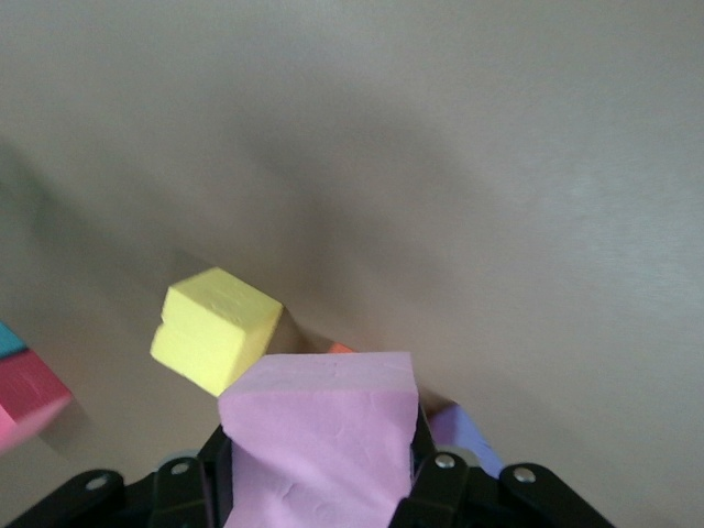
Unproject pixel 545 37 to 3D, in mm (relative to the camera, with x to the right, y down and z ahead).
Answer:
(113, -135, 249)

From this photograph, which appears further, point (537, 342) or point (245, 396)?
point (537, 342)

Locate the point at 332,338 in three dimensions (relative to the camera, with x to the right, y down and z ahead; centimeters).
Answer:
(-1.7, 5.6, 32.9)

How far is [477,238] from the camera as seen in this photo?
0.284 metres

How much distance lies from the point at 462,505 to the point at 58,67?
41.7 centimetres

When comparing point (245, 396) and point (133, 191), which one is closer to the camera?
point (245, 396)

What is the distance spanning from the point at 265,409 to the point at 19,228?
390mm

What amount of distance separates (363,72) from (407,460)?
0.789ft

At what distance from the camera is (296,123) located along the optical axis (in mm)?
299

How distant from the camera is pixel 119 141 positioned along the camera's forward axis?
0.339 metres

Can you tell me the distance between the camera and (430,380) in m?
0.316

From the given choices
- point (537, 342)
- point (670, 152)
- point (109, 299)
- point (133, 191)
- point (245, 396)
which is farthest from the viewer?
point (109, 299)

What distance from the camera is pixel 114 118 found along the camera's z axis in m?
0.336

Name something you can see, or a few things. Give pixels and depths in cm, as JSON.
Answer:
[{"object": "pink block", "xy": [321, 441], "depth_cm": 13.0}]

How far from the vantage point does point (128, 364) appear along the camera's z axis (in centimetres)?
38.9

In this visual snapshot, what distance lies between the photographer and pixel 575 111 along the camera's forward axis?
0.832 feet

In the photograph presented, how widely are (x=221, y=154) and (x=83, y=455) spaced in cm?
34.8

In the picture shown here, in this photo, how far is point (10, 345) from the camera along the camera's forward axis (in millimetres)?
405
